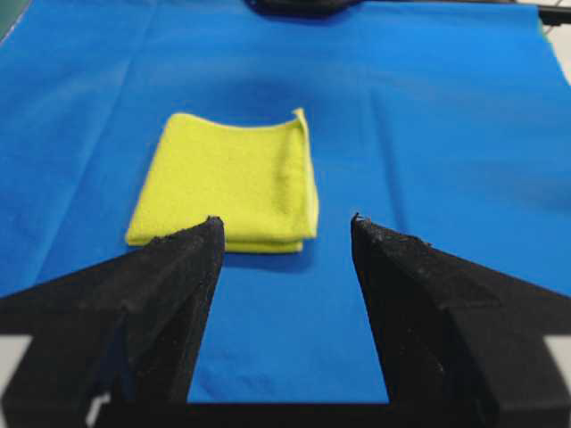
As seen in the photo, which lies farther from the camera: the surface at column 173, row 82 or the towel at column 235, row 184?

surface at column 173, row 82

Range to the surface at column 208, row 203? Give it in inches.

18.7

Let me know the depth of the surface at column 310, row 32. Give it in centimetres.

70.9

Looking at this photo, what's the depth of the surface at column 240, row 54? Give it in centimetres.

66.9

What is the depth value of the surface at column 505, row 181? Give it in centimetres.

52.7

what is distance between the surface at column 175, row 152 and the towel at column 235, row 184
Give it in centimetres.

6.7

